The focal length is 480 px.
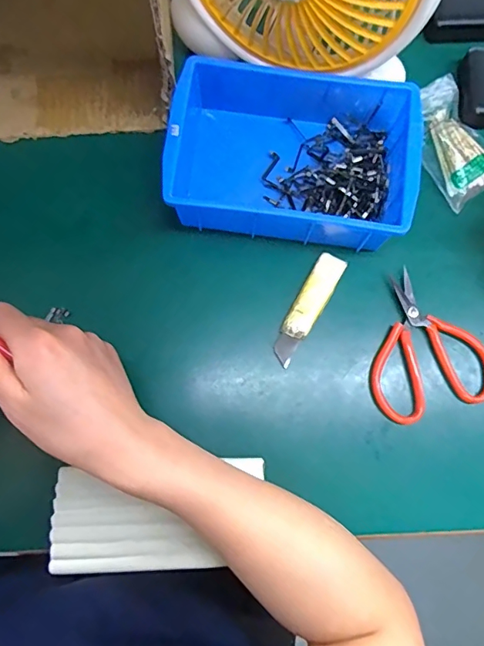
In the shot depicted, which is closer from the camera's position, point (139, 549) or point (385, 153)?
point (139, 549)

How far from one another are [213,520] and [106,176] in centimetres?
31.4

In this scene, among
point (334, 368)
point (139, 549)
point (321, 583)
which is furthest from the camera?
point (334, 368)

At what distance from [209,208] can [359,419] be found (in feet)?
0.716

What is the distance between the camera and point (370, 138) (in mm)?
439

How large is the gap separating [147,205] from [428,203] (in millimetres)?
256

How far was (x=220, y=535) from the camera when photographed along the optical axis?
0.308 meters

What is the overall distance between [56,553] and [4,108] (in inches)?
15.82

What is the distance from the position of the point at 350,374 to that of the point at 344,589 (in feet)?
0.538

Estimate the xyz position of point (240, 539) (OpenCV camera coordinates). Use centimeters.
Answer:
(-0.1, 14.0, 31.0)

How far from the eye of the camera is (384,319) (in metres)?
0.418

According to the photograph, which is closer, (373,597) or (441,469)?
(373,597)

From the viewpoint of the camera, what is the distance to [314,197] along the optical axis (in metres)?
0.429

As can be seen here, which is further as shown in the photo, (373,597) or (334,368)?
(334,368)

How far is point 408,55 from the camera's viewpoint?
0.495 metres

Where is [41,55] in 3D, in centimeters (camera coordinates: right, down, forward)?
(-20.0, -26.6, 47.6)

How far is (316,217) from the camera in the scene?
1.251ft

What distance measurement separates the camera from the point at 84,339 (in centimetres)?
31.4

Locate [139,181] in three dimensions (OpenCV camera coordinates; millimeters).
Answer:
(-95, -131, 442)

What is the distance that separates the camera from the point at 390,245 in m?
0.432

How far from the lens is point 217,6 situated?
1.341 feet

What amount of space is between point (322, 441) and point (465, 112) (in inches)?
13.30

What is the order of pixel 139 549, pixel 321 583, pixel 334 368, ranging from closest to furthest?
pixel 321 583, pixel 139 549, pixel 334 368
